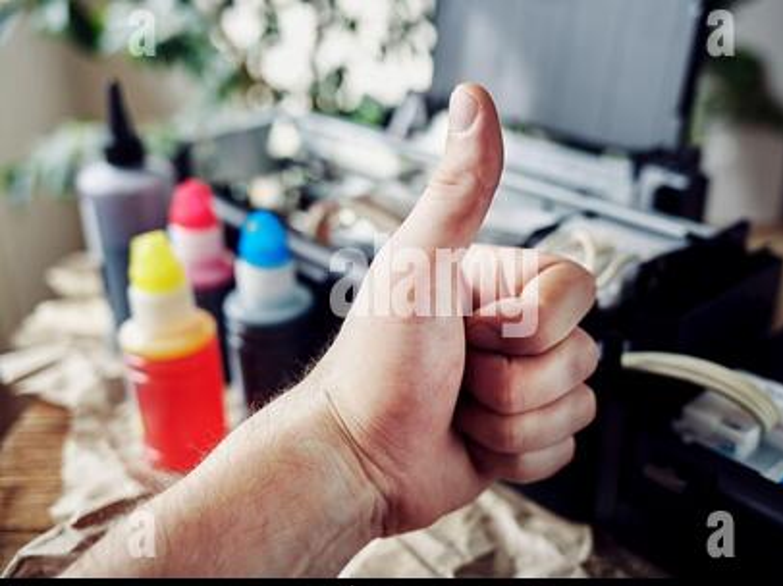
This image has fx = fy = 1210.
[request] The surface at (x=334, y=12) from the bottle cap seen at (x=122, y=133), distance?
[reply] 251 mm
[request] So which is further, the surface at (x=442, y=197) or the surface at (x=334, y=12)?
[reply] the surface at (x=334, y=12)
[request] Are the camera and the plastic ink tube seen at (x=122, y=201) separated by more than 1500 mm? True or false?
[reply] false
[request] how far is it the plastic ink tube seen at (x=122, y=201) to the surface at (x=355, y=340)
[reply] 270 mm
[request] Report the depth value at the bottle cap seen at (x=122, y=133).
[reply] 755 mm
[request] What is the distance between the camera and the surface at (x=417, y=99)?
[reply] 836 mm
[request] Find the depth of the surface at (x=355, y=340).
[reply] 552 mm
[request] So how far is the surface at (x=417, y=99) from the surface at (x=442, y=197)?
[reply] 335 mm
